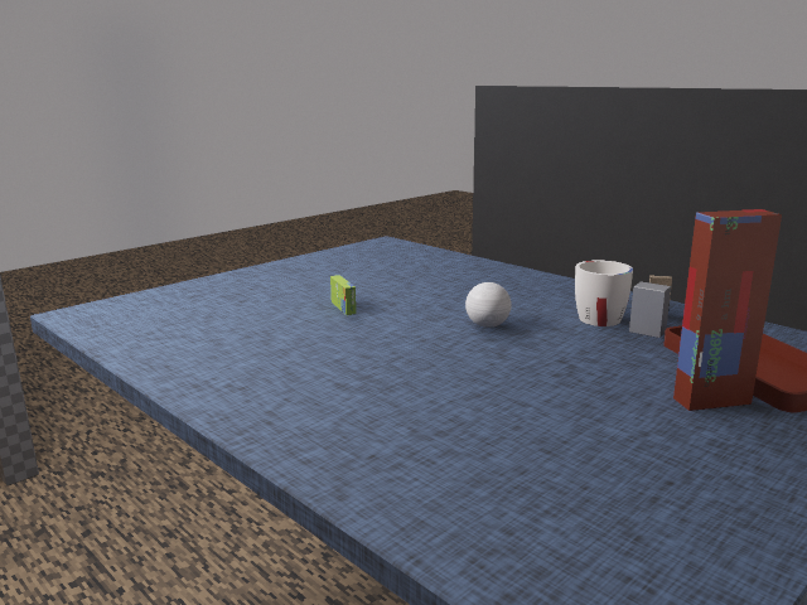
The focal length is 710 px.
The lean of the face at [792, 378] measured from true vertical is 90 deg.
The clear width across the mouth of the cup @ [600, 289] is 0.072 m.
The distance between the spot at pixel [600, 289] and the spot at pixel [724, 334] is 0.268 m.
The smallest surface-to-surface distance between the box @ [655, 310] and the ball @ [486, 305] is 0.170 m.
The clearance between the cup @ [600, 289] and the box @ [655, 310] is 0.014 m.
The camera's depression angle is 18 deg.
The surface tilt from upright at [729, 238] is 0 deg.
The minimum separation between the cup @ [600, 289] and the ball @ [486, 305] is 0.102 m.
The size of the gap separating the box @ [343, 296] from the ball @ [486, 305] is 0.175 m.
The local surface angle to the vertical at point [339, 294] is 0 deg.
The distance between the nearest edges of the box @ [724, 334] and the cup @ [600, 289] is 0.229 m.
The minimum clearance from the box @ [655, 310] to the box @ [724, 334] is 0.179 m.
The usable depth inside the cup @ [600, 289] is 0.076 m.
